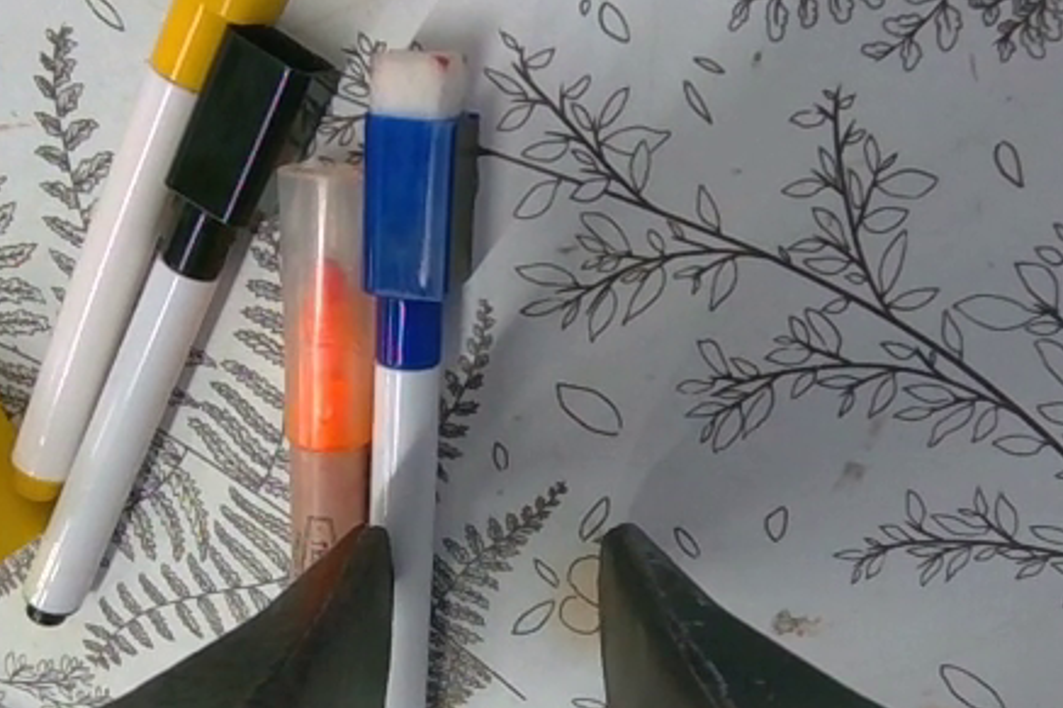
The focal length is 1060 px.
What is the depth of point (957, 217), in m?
0.127
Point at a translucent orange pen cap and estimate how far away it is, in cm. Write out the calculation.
Pixel: (327, 414)
Edges: (322, 161), (331, 448)
Span in the image = sqrt((331 - 322)^2 + (448 - 161)^2) = 287 px
Actual span: about 3.9 cm
Depth = focal length * actual span / span in the image = 1060 * 3.9 / 287 = 14.4 cm
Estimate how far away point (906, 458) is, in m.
0.139
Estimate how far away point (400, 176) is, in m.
0.129
